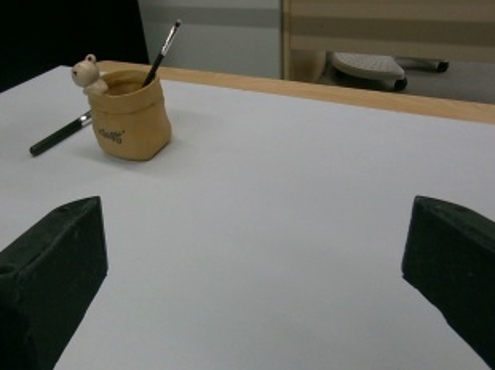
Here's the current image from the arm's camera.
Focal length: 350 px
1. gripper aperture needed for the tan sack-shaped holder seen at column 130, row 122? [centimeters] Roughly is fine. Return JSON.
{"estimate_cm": 8}
